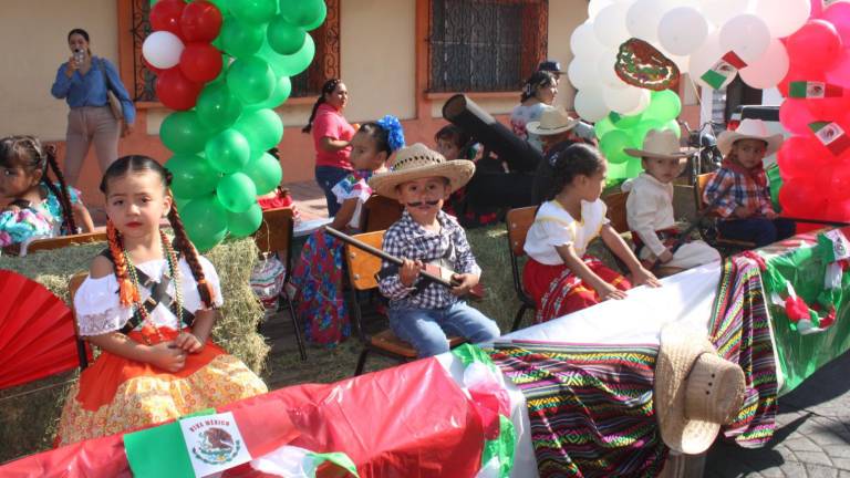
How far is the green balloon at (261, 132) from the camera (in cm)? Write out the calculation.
Edge pixels: (249, 111), (273, 148)
Real span ≈ 23.2 cm
Span in the image = √((273 − 249)² + (148 − 111)²) = 44 px
Focal length ≈ 870 px
Depth = focal length × real span ÷ span in the image = 870 × 23.2 ÷ 44 = 458.7 cm
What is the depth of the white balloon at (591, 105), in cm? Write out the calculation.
Edge pixels: (579, 89), (595, 122)
Real span ≈ 30.4 cm
Span in the image = √((595 − 579)² + (122 − 89)²) = 37 px
Depth = focal length × real span ÷ span in the image = 870 × 30.4 ÷ 37 = 714.8 cm
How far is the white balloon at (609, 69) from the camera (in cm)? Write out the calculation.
Edge pixels: (605, 49), (618, 87)
Real span ≈ 30.7 cm
Span in the image = √((618 − 605)² + (87 − 49)²) = 40 px
Depth = focal length × real span ÷ span in the image = 870 × 30.7 ÷ 40 = 667.7 cm
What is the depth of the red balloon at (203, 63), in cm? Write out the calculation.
Edge pixels: (178, 64), (223, 64)
Real span ≈ 21.8 cm
Span in the image = 223 − 178 = 45 px
Depth = focal length × real span ÷ span in the image = 870 × 21.8 ÷ 45 = 421.5 cm
